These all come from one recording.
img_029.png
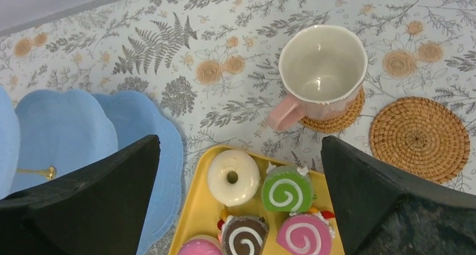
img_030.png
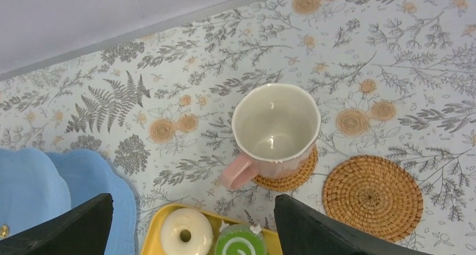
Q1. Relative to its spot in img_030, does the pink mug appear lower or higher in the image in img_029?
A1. Higher.

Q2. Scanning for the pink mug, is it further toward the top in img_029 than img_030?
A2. Yes.

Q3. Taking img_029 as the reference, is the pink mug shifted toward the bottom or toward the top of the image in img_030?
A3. Toward the bottom.

